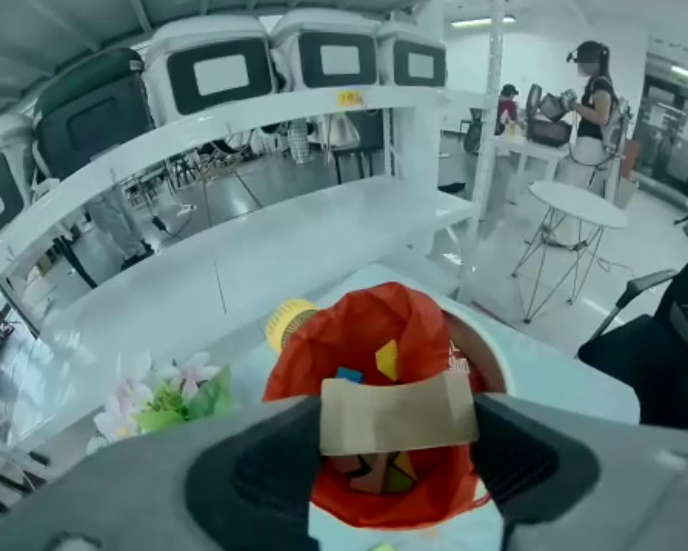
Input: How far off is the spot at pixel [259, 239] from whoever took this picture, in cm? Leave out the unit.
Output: 78.8
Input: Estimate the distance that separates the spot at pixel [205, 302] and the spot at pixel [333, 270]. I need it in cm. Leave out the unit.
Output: 34.1
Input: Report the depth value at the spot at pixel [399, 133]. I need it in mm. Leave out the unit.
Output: 1098
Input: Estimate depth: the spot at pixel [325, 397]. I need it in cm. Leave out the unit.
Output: 8.8
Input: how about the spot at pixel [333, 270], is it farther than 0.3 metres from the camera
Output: yes
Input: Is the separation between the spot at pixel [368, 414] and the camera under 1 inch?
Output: no
